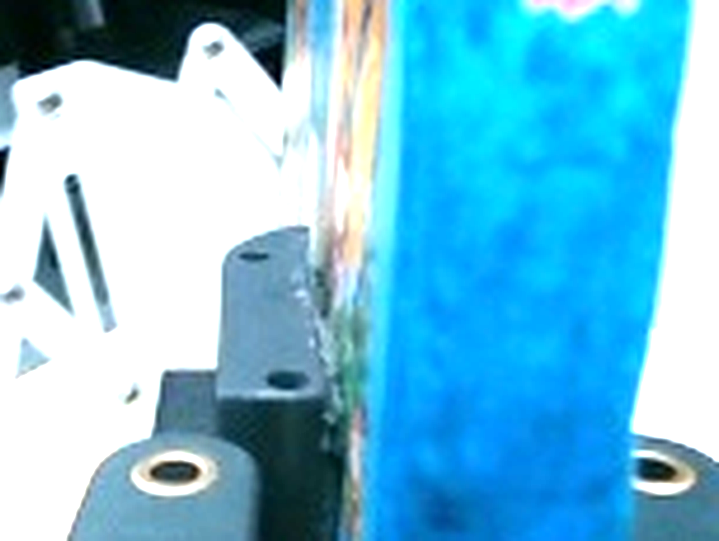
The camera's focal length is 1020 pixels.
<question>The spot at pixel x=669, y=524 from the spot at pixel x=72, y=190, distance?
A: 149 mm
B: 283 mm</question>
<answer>B</answer>
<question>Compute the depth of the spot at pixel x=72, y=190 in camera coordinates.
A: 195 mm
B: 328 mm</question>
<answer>B</answer>
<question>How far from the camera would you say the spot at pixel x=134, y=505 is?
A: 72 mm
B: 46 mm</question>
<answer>A</answer>
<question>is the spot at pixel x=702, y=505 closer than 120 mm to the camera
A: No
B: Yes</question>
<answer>B</answer>
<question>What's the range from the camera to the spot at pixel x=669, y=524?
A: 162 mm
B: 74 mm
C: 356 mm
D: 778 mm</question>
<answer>B</answer>
